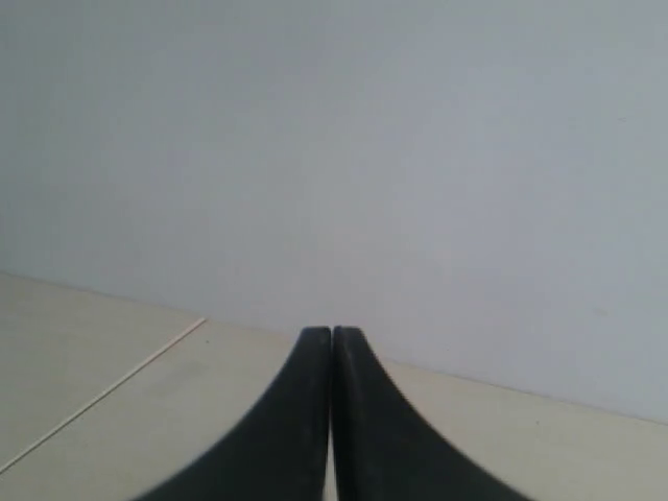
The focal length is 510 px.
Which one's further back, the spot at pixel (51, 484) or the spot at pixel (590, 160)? The spot at pixel (590, 160).
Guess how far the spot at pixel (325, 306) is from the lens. Roughly 71.5 cm.
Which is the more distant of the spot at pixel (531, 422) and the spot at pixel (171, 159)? The spot at pixel (171, 159).
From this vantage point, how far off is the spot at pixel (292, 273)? Roughly 71.7 cm.
